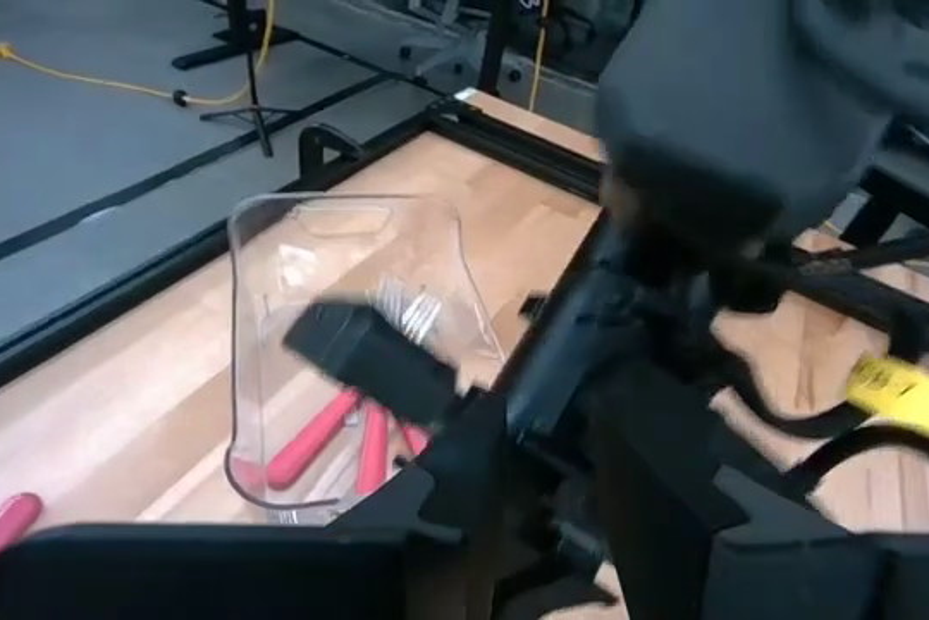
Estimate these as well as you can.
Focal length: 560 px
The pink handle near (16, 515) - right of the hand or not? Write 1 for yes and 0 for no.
0
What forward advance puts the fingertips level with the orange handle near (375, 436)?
24.5 cm.
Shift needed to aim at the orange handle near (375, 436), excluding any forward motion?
Left: 9.5 cm / down: 16.0 cm.
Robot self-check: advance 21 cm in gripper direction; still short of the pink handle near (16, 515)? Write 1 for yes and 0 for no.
0
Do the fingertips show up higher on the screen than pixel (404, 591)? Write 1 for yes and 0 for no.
1.
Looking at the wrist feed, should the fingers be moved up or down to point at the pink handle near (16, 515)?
Down.
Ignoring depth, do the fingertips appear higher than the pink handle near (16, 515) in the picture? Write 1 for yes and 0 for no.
1.
